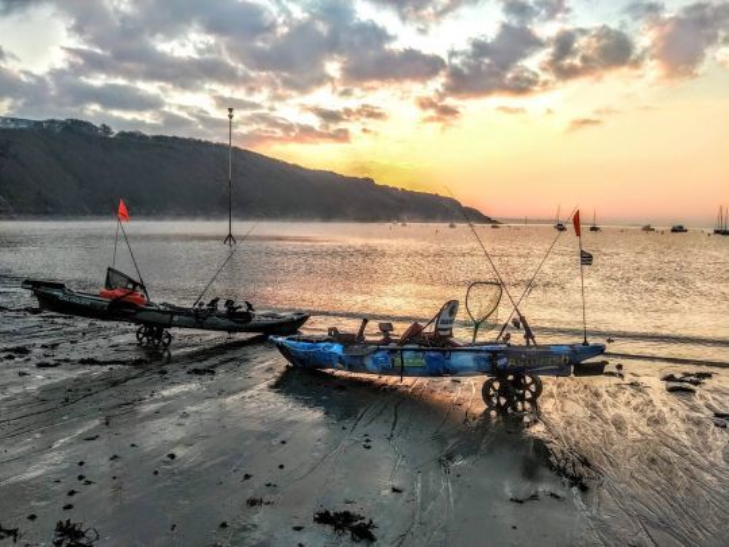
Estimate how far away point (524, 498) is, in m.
7.32
